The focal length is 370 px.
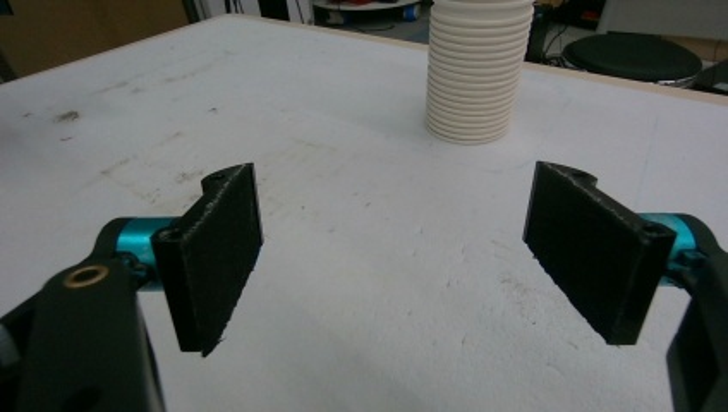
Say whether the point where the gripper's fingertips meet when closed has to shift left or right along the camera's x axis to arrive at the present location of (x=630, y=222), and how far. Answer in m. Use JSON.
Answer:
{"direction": "right", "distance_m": 0.045}

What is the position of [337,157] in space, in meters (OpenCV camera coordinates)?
(-0.021, -0.039, 0.300)

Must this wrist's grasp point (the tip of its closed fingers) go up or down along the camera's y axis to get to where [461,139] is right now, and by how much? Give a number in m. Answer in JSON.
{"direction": "up", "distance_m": 0.059}

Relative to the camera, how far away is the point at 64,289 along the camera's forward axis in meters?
0.06

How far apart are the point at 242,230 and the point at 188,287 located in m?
0.03

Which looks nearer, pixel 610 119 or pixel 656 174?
pixel 656 174

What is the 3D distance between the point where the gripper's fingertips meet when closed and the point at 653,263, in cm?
6.3

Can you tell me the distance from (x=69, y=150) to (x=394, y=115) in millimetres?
297

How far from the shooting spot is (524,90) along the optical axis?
369 millimetres

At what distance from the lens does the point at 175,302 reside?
0.07 meters

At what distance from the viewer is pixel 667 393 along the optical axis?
0.15m

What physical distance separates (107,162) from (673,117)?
48.4 centimetres

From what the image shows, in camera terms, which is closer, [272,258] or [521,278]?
[521,278]

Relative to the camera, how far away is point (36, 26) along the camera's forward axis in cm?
144.7

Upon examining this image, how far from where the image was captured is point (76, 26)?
1.52m

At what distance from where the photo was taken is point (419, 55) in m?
0.46

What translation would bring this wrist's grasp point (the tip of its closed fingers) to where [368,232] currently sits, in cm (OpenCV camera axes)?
(-0.6, 1.1, 12.2)

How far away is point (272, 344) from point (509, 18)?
0.24 m

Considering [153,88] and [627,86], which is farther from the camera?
[153,88]

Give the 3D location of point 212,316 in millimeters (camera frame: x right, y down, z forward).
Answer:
(-33, 24, 80)

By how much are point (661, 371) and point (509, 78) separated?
200 millimetres

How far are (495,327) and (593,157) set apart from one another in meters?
0.18

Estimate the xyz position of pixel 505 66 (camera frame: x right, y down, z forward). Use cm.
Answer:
(10.0, -9.8, 26.3)

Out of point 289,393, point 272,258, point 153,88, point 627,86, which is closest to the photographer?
point 289,393

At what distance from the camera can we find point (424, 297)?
0.20 metres

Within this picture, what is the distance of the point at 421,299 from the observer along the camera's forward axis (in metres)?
0.20

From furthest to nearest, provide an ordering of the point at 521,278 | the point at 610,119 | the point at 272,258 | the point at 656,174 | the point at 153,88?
the point at 153,88
the point at 610,119
the point at 656,174
the point at 272,258
the point at 521,278
